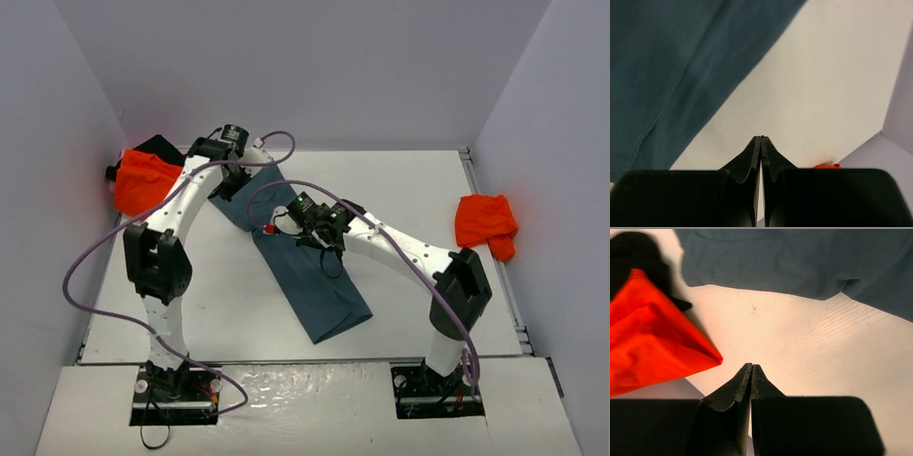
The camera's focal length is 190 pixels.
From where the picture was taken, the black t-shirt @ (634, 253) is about 277 mm away.
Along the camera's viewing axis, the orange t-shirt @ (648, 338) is 266 mm out.
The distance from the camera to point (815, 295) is 233 mm.
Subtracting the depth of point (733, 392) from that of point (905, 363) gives 168 mm.
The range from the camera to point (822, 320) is 262 mm.
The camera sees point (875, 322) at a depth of 237 mm.
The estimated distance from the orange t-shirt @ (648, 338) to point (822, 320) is 251 mm.
